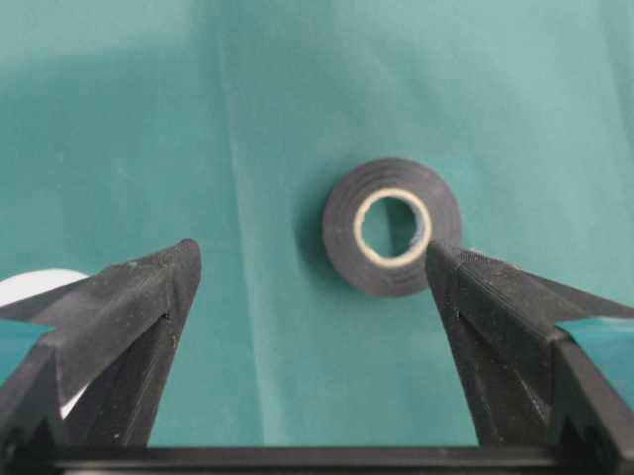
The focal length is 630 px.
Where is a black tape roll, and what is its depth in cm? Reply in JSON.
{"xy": [406, 180], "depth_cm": 30.4}
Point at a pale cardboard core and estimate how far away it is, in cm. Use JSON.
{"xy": [426, 220], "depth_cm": 30.4}
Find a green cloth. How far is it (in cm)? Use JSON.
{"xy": [161, 123], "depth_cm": 31.5}
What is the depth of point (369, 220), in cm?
32.0
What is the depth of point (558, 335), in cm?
9.6
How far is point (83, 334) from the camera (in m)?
0.102
